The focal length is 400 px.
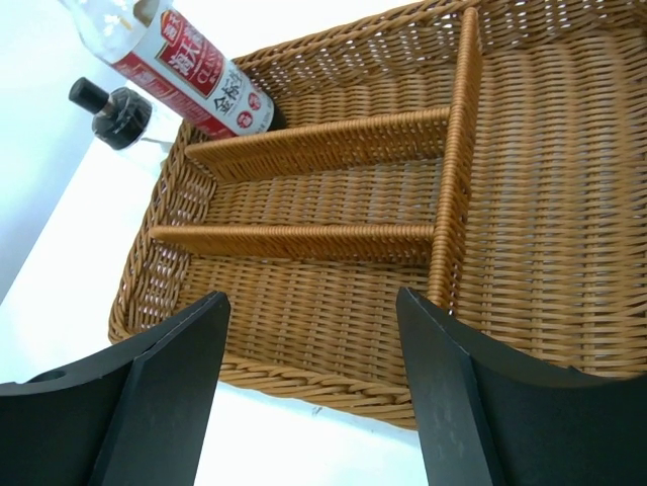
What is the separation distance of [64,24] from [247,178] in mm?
510

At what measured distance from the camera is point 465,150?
0.840ft

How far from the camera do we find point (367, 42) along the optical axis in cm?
33.0

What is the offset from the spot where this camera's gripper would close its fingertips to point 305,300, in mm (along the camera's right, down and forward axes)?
(-10, 22, 158)

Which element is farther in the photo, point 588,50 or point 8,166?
point 8,166

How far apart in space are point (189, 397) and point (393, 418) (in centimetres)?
12.0

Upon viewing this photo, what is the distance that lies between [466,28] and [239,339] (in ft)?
0.926

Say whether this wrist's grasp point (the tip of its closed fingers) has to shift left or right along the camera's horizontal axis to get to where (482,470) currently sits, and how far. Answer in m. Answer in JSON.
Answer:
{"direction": "right", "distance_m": 0.034}

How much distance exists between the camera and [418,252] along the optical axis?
255 mm

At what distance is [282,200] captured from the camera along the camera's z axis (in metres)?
0.362

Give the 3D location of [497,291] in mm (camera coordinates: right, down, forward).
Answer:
(106, 27, 243)

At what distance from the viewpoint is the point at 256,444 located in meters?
0.290

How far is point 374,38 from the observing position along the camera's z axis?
0.325m

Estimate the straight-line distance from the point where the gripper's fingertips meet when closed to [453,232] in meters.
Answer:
0.117

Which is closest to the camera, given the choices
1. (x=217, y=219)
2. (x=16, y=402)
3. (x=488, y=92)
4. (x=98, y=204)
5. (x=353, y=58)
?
(x=16, y=402)

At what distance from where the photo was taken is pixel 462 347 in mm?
87

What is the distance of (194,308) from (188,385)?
0.024 meters

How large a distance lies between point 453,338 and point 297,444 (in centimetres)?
22.2

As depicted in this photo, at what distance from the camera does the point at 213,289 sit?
355mm

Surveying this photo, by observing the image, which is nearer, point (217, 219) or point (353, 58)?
point (353, 58)

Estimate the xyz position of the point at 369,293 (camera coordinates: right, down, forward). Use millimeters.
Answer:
(32, 33, 285)

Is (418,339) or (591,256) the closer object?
(418,339)

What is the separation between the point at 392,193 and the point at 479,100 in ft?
0.312

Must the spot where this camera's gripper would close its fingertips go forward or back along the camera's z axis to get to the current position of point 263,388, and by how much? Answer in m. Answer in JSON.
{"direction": "forward", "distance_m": 0.086}

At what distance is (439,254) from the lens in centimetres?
21.4

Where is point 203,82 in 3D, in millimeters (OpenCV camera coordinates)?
(-93, -125, 302)

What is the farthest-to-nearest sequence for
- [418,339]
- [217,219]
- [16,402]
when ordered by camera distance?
1. [217,219]
2. [418,339]
3. [16,402]
